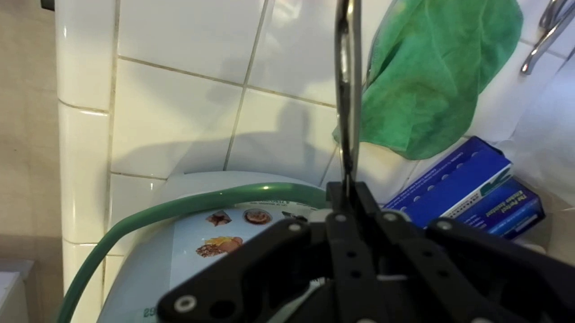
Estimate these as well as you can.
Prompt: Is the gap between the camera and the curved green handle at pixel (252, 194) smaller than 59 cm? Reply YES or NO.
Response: YES

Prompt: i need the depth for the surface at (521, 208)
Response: Approximately 41.6 cm

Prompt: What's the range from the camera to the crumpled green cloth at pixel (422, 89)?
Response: Approximately 32.4 cm

